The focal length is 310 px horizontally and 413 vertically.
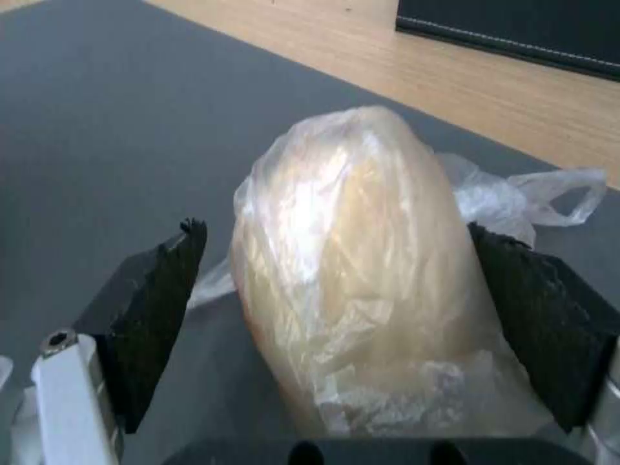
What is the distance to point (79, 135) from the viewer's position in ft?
0.613

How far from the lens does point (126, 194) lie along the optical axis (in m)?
0.162

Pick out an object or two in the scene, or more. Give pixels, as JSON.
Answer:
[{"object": "knotted clear bag", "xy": [361, 278]}]

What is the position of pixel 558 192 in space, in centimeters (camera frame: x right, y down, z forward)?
(13.1, -1.7, 16.6)

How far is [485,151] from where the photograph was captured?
196 millimetres

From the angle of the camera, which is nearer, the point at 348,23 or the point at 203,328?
the point at 203,328

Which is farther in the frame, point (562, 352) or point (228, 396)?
point (228, 396)

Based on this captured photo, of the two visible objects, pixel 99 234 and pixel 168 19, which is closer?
pixel 99 234

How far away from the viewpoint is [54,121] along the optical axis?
19.5cm

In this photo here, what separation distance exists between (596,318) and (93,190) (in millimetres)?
204

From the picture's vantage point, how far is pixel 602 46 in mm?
241

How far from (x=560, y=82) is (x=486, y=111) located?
0.079 m

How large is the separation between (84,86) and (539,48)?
35.3 centimetres

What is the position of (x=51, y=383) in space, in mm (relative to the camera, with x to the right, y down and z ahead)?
(-52, 23, 63)

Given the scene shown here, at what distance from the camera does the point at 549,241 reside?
154 mm

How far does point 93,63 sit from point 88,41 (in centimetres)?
3.9

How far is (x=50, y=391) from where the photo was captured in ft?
0.203

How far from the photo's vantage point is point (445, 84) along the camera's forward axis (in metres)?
0.240
